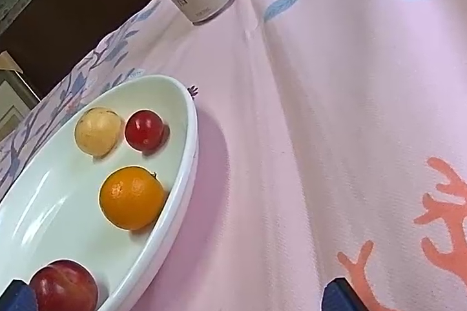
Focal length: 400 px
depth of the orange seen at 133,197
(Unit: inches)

It's about 9in away.

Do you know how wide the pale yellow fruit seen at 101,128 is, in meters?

Looks like 0.04m.

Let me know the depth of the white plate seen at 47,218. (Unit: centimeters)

35cm from the camera.

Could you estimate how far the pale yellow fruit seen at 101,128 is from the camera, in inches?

I'd estimate 13in.

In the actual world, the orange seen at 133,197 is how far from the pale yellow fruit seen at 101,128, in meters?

It's about 0.13m.

